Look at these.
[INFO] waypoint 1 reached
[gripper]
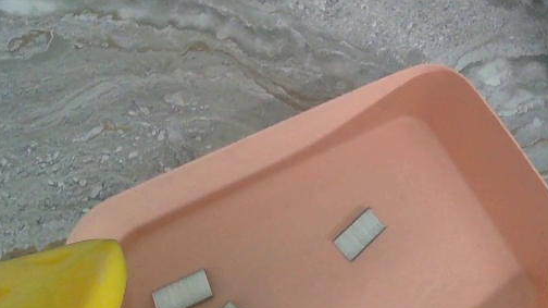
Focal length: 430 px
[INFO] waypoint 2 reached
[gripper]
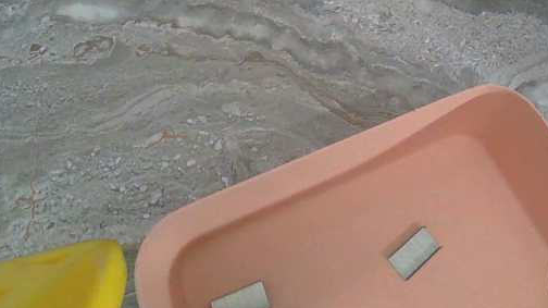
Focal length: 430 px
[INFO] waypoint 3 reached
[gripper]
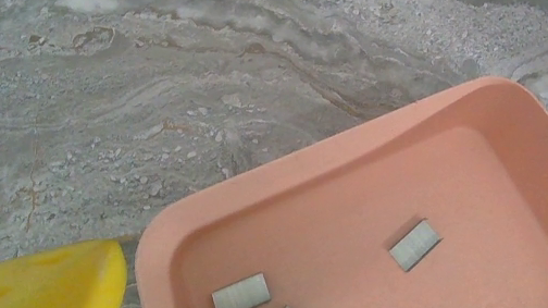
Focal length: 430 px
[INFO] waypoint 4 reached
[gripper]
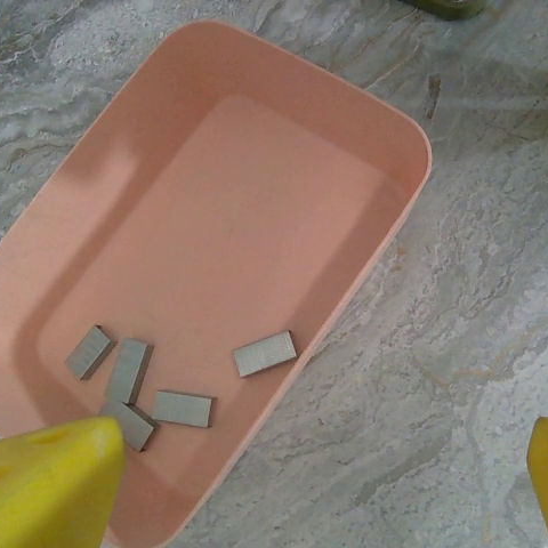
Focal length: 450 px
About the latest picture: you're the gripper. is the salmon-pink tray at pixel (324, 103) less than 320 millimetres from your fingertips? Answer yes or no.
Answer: Yes
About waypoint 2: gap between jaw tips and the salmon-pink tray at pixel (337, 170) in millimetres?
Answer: 109 millimetres
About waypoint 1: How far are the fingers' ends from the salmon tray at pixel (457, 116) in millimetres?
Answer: 137 millimetres
